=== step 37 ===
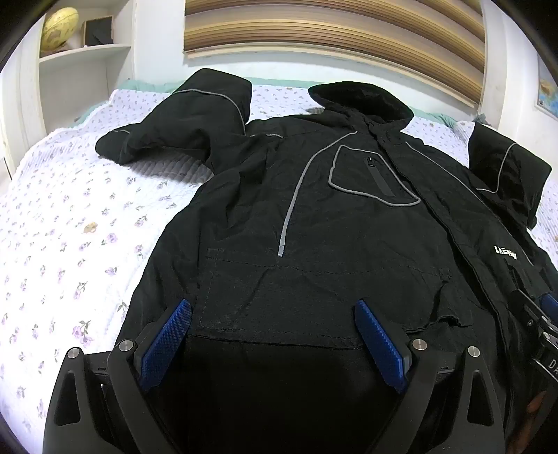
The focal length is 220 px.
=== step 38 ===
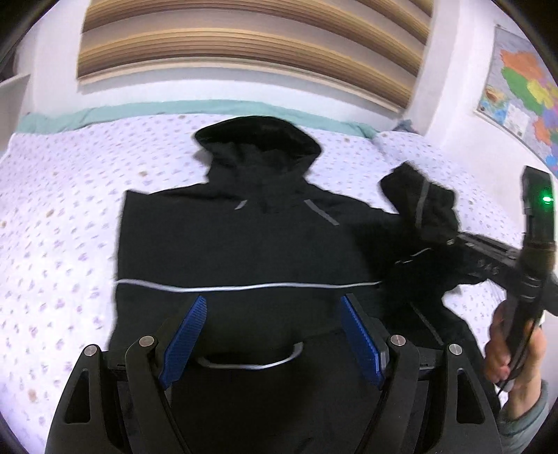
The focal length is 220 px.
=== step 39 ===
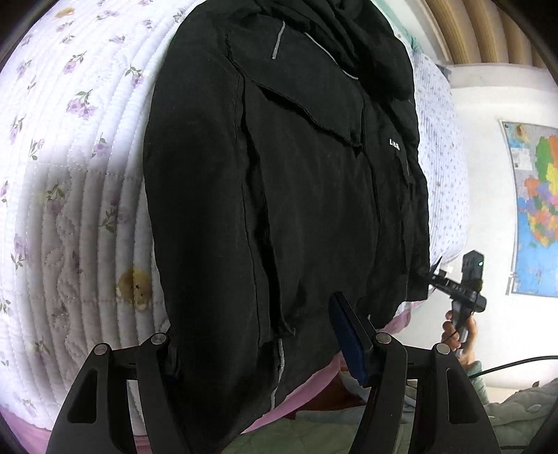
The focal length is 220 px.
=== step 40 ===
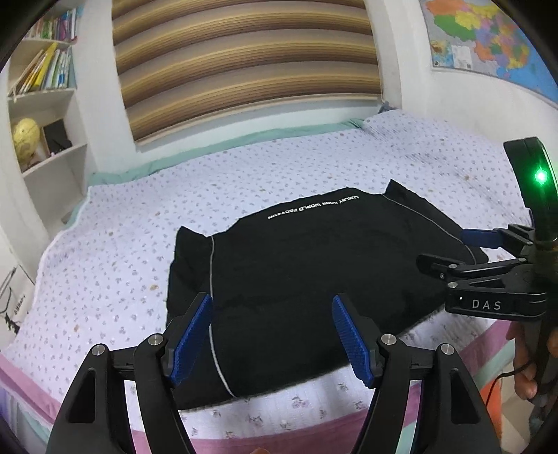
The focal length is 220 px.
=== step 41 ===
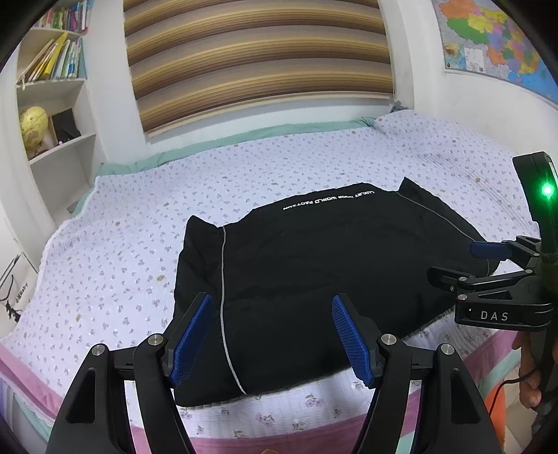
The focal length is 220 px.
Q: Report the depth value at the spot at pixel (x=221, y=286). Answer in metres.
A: 0.275 m, roughly.
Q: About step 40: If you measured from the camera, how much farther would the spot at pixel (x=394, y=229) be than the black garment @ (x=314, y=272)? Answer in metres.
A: Estimated 0.054 m.
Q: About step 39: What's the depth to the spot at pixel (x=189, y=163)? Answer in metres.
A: It's roughly 0.083 m from the lens.
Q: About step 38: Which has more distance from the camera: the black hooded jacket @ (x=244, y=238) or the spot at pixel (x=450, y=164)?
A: the spot at pixel (x=450, y=164)
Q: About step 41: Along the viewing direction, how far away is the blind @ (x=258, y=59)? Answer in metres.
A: 0.771 m from the camera.
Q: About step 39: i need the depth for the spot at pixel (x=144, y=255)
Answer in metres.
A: About 0.108 m.
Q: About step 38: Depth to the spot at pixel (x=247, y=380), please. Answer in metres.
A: The depth is 0.166 m.
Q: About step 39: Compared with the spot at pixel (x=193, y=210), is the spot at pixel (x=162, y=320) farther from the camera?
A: yep
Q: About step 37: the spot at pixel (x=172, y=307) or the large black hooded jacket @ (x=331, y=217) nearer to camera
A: The spot at pixel (x=172, y=307) is closest.
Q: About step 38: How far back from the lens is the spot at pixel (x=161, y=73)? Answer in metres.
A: The depth is 0.501 m.
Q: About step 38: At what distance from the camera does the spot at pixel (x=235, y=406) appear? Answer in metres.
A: It's roughly 0.145 m from the lens.
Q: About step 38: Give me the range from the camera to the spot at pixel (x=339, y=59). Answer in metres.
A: 0.584 m.
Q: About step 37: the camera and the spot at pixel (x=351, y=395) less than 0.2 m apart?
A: yep
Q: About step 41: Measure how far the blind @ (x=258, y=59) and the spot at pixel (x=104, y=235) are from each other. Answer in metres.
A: That's roughly 1.004 m.
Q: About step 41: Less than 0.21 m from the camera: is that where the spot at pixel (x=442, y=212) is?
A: nope
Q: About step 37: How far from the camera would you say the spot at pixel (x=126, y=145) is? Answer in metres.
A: It's 0.227 m away.
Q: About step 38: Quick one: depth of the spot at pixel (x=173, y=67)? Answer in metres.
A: Roughly 0.497 m.
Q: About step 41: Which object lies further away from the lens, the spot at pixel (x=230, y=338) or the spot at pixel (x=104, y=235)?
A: The spot at pixel (x=104, y=235) is further.
